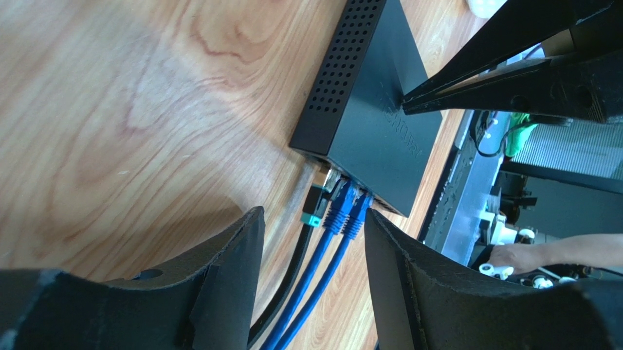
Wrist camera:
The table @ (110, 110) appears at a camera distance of 96 millimeters.
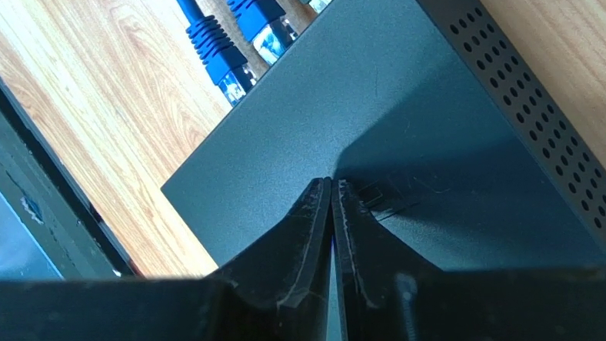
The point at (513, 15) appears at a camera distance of 116 millimeters.
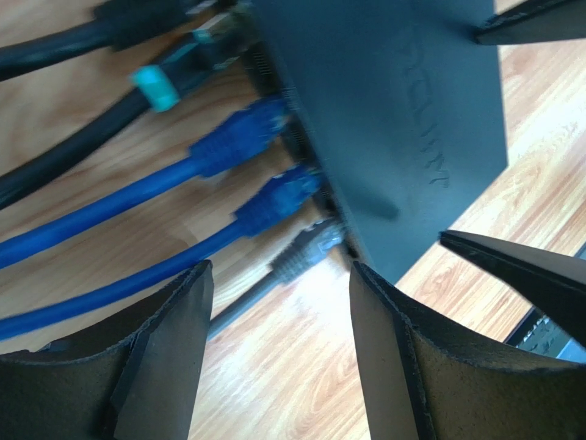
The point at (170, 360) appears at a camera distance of 93 millimeters.
